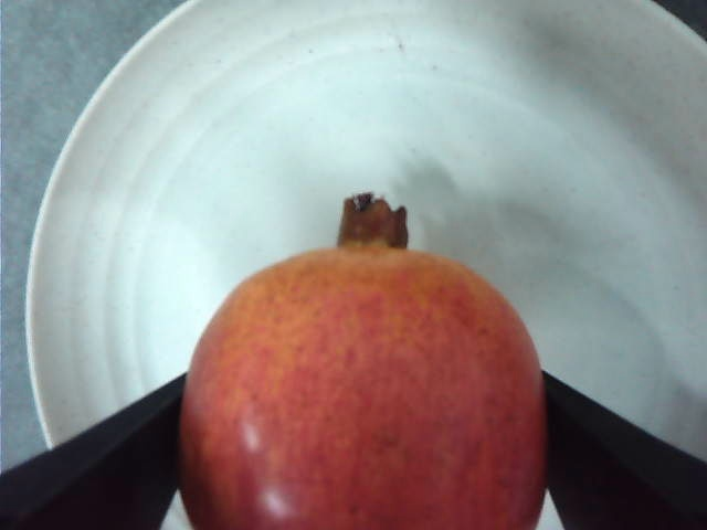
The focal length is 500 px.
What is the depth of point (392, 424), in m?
0.075
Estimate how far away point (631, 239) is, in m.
0.127
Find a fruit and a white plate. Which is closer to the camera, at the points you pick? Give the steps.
Fruit: pixel (365, 394), depth: about 7.7 cm
White plate: pixel (534, 129), depth: about 13.0 cm
Comparison: 7.7 < 13.0
Closer to the camera: fruit
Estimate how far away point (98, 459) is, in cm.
8.2
